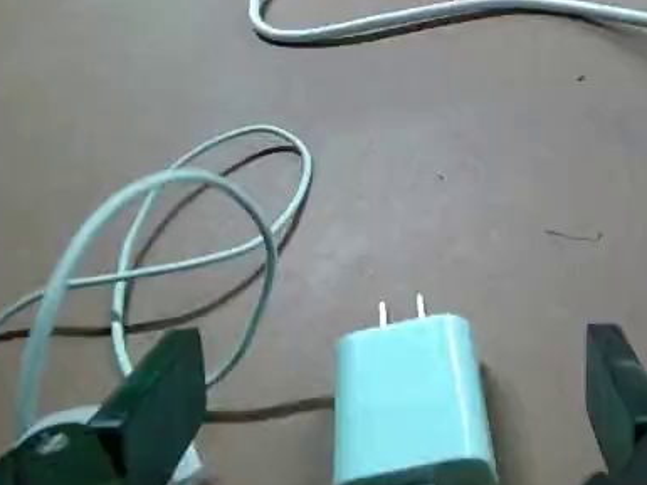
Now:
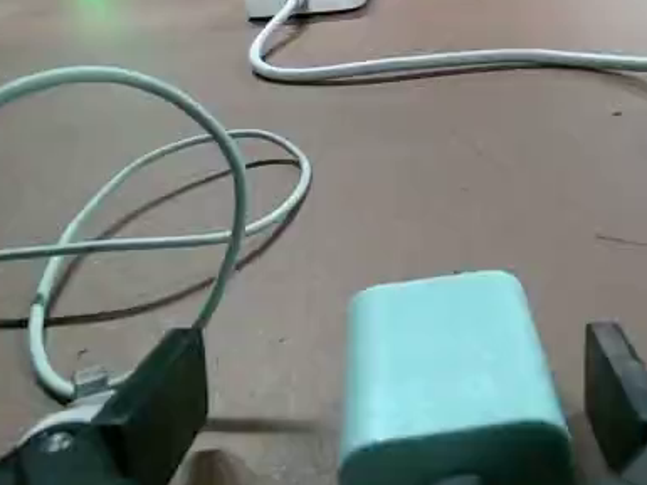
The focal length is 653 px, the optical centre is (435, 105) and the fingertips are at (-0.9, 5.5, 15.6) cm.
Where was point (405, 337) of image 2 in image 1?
[374, 383]
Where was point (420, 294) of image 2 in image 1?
[387, 340]
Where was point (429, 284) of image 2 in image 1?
[395, 330]
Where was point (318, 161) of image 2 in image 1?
[319, 150]
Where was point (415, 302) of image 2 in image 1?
[383, 349]
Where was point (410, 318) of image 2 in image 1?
[379, 364]
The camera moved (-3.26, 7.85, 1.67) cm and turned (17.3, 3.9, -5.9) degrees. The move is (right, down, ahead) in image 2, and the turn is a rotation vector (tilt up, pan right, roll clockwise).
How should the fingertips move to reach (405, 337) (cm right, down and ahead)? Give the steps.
Match in image 1: (374, 383)
Lens distortion: small
Without the rotation = (374, 383) rotated by (-17.3, -3.9, 5.9) degrees = (265, 652)
Shift in y = 652 - 337 = 315 px
Pixels from centre = 652 - 105 = 547 px
Depth = (focal length * move down - pixels from centre * move ahead) / shift = (653 * 7.85 - 547 * 1.67) / 315 = (5126.05 - 913.49) / 315 = 4212.56 / 315 = 13.4 cm
Right of the camera = (x - centre x) * depth / focal length = (405 - 435) * 13.4 / 653 = -0.6 cm
Down from the camera = (y - centre y) * depth / focal length = (337 - 105) * 13.4 / 653 = 4.8 cm
Offset = (right, down, depth) - fingertips = (-0.6, 4.8, 13.4) - (-0.9, 5.5, 15.6) = (0.3, -0.7, -2.2) cm
Would the fingertips close on that exact spot? yes
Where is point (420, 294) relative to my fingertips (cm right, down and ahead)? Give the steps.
Match in image 1: (387, 340)
Lens distortion: small
Without the rotation = (387, 340) rotated by (-17.3, -3.9, 5.9) degrees = (289, 592)
Shift in y = 592 - 294 = 298 px
Pixels from centre = 592 - 105 = 487 px
Depth = (focal length * move down - pixels from centre * move ahead) / shift = (653 * 7.85 - 487 * 1.67) / 298 = (5126.05 - 813.29) / 298 = 4312.76 / 298 = 14.5 cm
Right of the camera = (x - centre x) * depth / focal length = (420 - 435) * 14.5 / 653 = -0.3 cm
Down from the camera = (y - centre y) * depth / focal length = (294 - 105) * 14.5 / 653 = 4.2 cm
Offset = (right, down, depth) - fingertips = (-0.3, 4.2, 14.5) - (-0.9, 5.5, 15.6) = (0.6, -1.3, -1.1) cm
Would the fingertips close on that exact spot? maybe
